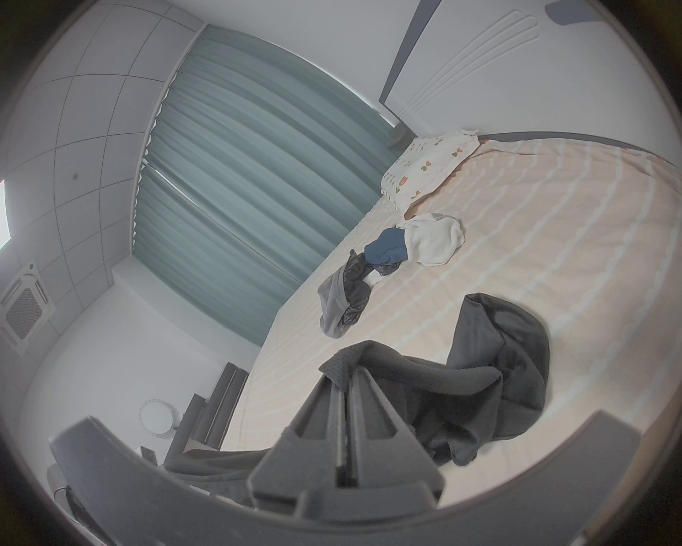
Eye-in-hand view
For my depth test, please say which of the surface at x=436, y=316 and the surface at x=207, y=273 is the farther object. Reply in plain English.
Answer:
Of the surface at x=436, y=316 and the surface at x=207, y=273, the more remote from the camera is the surface at x=207, y=273.
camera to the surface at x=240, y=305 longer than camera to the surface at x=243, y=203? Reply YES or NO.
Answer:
YES
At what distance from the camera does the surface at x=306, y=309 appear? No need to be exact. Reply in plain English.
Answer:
Measured from the camera, the surface at x=306, y=309 is 108cm away.
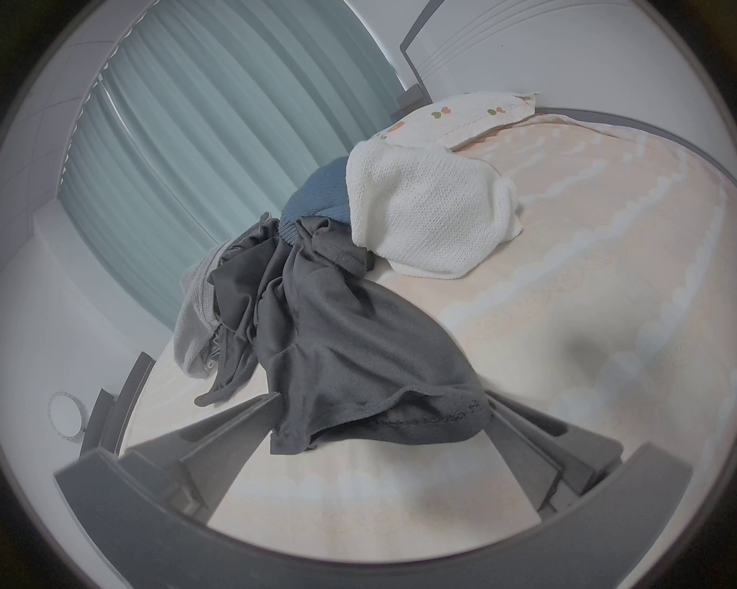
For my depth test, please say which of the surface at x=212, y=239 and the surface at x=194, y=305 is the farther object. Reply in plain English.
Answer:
Of the surface at x=212, y=239 and the surface at x=194, y=305, the more remote from the camera is the surface at x=212, y=239.
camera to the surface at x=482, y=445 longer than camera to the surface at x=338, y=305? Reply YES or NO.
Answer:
NO
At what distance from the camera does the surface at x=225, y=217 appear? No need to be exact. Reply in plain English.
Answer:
Measured from the camera, the surface at x=225, y=217 is 121cm away.
